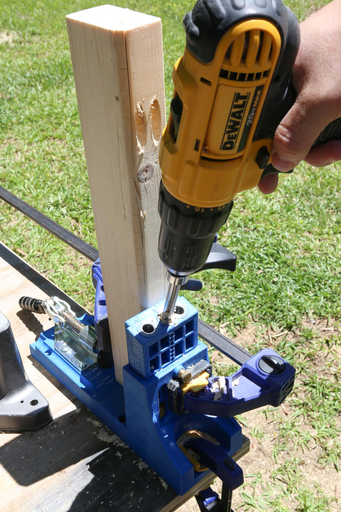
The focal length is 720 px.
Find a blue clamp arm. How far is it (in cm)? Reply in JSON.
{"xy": [245, 387], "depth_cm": 74.4}
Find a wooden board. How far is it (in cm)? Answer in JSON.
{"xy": [123, 153], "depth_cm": 67.1}
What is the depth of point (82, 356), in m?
0.911
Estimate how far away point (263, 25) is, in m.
0.542
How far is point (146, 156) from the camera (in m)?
0.686
